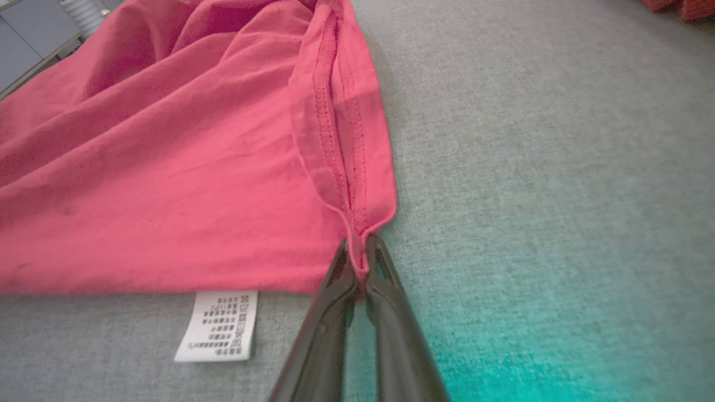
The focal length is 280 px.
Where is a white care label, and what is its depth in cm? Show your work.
Position in the image: (215, 323)
Opposite edges: (215, 292), (217, 362)
Span in the image = √((217 - 215)² + (362 - 292)²) = 70 px
Physical span ≈ 2.4 cm
Depth = focal length × physical span / span in the image = 280 × 2.4 / 70 = 9.6 cm
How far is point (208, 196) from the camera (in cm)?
12.4
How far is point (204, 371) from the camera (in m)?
0.091
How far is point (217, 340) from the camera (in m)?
0.094
